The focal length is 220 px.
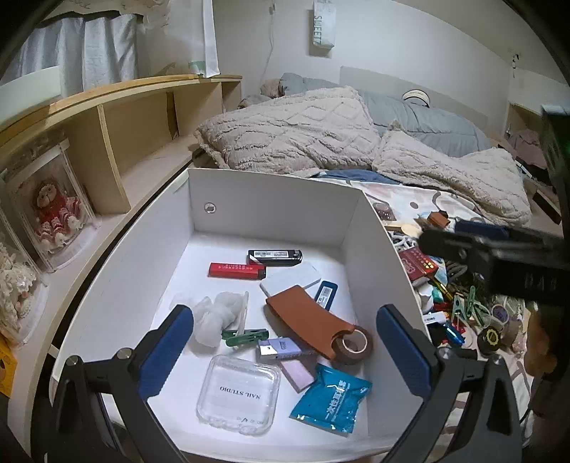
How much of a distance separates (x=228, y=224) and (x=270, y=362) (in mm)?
222

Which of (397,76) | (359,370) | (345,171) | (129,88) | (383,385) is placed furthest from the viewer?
(397,76)

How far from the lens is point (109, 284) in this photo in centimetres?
14.0

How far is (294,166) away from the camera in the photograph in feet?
1.76

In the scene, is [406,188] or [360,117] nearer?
[406,188]

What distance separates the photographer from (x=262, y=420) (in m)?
0.16

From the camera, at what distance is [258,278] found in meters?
0.30

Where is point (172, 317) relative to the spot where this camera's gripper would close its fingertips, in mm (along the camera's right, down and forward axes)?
(-52, -1, -41)

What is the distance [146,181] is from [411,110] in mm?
1104

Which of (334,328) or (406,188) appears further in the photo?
(406,188)

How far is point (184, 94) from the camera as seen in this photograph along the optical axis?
753mm

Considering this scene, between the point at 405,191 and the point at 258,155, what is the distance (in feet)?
1.31

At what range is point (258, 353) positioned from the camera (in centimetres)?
21.4

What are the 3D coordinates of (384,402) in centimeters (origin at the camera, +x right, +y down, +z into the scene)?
(9.7, 15.0, 15.2)

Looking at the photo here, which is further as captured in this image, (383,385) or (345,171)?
(345,171)

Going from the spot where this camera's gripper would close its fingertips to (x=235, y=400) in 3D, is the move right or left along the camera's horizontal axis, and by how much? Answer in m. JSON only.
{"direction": "left", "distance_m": 0.046}

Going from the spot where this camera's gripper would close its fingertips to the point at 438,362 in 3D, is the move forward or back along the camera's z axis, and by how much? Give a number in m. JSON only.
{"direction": "back", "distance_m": 0.073}

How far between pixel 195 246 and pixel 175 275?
0.06 m

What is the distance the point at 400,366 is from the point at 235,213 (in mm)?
305

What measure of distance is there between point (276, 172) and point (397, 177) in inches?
14.44

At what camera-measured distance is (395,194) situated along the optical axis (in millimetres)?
519

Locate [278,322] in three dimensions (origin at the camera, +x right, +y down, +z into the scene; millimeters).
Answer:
(-5, 93, 250)

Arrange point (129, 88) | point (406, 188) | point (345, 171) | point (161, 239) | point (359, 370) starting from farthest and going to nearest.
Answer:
1. point (345, 171)
2. point (406, 188)
3. point (129, 88)
4. point (161, 239)
5. point (359, 370)

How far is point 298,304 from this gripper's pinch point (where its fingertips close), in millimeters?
120

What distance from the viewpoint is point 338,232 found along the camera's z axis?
1.146ft

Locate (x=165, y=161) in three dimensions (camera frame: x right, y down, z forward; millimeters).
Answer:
(-388, -275, 612)

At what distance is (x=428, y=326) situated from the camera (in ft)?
0.78
